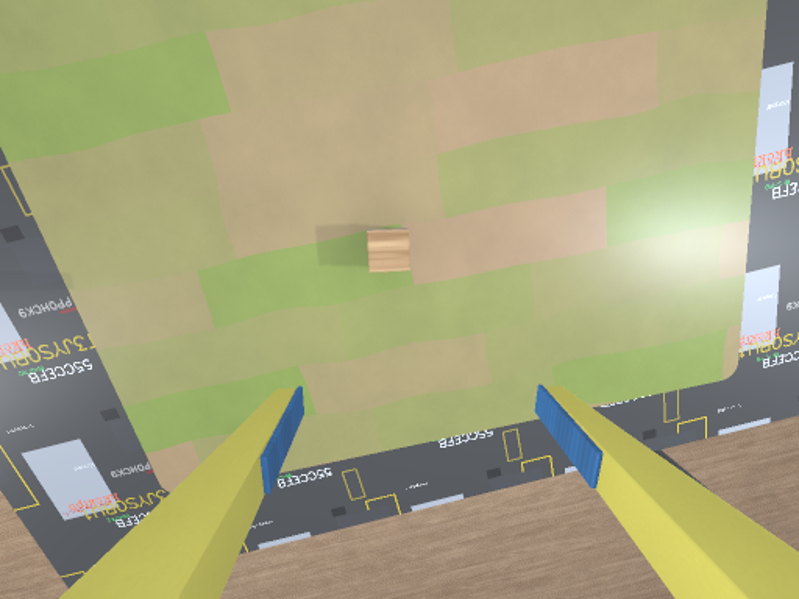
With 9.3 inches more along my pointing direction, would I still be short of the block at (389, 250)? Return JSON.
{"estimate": false}

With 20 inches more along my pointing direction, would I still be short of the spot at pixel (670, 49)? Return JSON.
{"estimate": false}

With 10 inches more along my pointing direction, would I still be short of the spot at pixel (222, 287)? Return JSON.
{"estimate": false}

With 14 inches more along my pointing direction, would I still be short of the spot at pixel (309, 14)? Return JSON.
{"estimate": false}

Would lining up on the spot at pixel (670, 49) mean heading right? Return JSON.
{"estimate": true}

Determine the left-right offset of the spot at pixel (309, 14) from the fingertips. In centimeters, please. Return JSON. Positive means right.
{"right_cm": -6.2}

